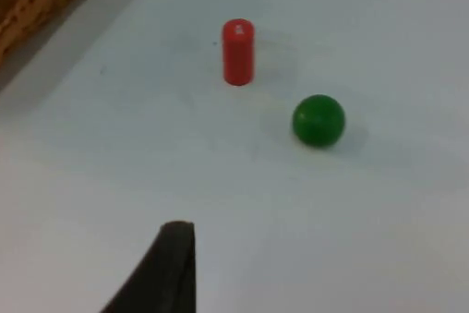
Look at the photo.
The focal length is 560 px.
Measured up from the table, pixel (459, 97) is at 0 mm.
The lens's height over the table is 387 mm.
